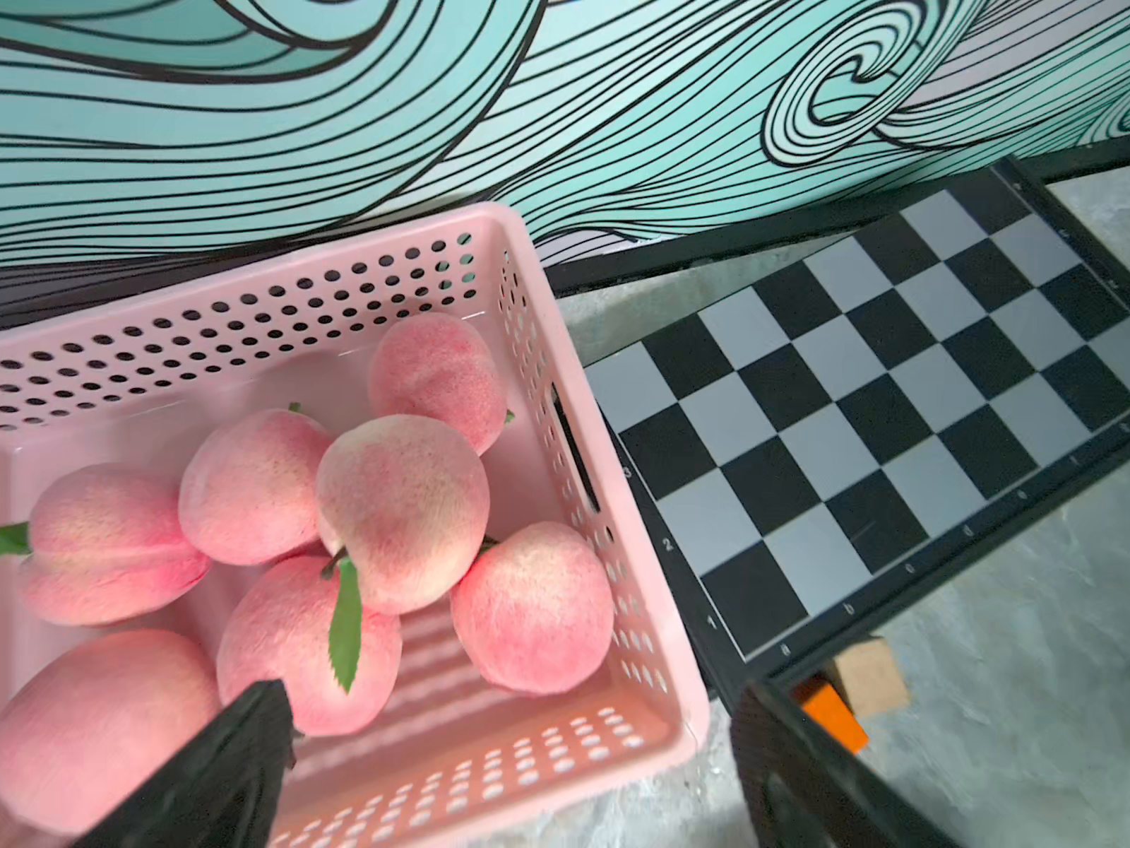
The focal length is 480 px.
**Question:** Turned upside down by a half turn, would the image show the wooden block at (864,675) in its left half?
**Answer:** yes

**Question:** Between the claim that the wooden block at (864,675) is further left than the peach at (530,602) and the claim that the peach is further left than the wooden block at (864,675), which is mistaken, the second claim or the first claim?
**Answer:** the first claim

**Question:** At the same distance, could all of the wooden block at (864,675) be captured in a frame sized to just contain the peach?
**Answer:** yes

